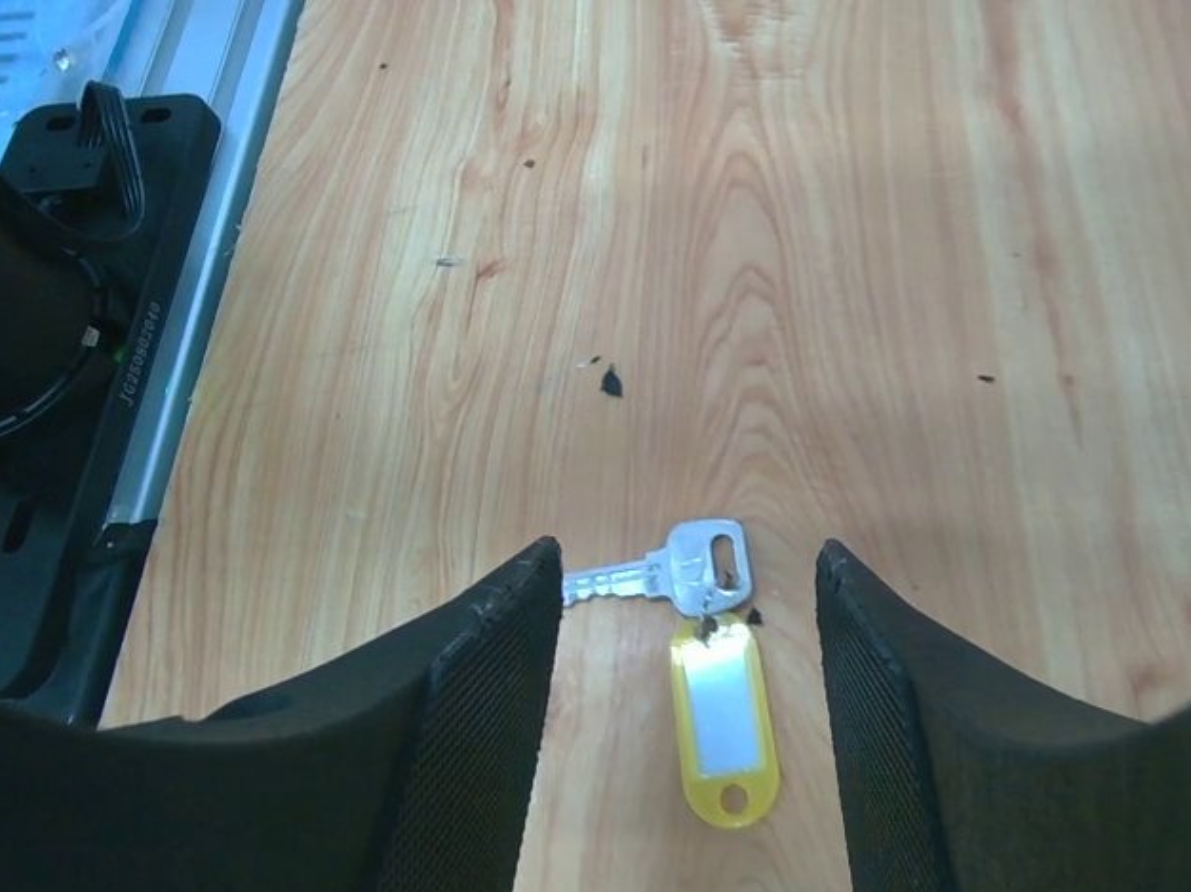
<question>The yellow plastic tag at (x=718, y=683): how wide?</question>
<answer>2.1 cm</answer>
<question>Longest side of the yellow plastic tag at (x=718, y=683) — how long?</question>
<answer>4.3 cm</answer>
